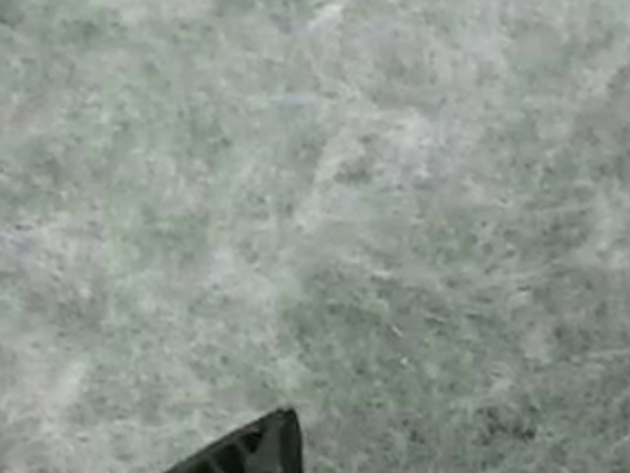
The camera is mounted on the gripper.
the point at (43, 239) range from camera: 152 millimetres
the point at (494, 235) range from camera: 154 millimetres
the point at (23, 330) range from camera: 150 millimetres
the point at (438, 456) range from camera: 151 millimetres
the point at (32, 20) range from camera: 155 millimetres
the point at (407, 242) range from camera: 153 millimetres
